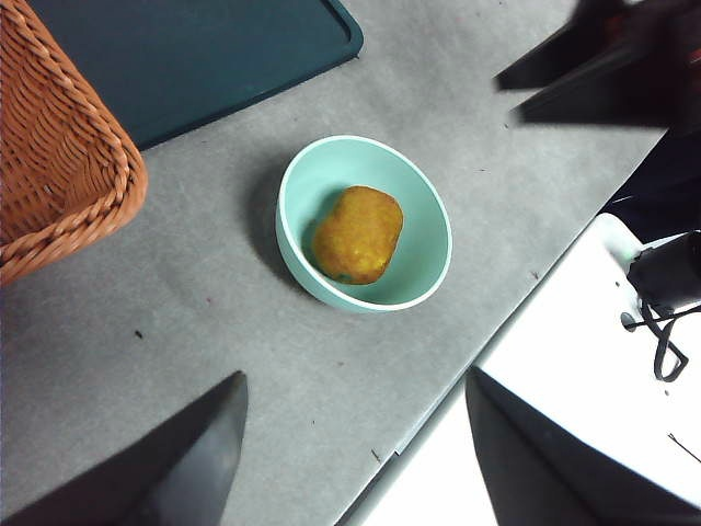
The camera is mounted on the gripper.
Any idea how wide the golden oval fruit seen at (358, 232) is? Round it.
5 centimeters

